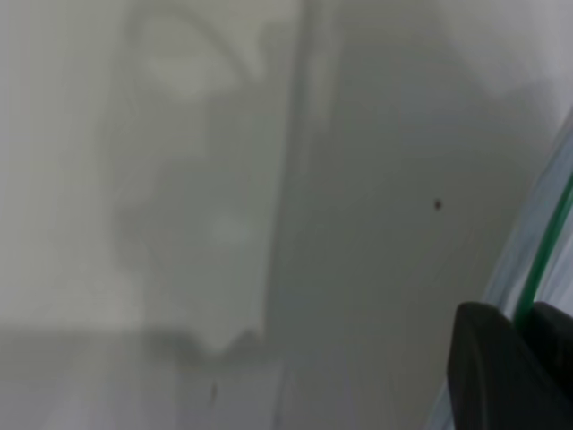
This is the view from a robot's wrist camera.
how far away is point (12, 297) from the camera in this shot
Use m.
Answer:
It's 0.196 meters away.
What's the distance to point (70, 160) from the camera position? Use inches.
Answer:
It's 8.3 inches away.
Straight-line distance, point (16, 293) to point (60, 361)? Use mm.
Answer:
Estimated: 29 millimeters.
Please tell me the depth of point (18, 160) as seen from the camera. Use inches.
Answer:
Close to 8.1 inches.
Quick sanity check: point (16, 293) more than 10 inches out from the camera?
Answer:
No.
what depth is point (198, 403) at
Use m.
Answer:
Somewhere near 0.212 meters.
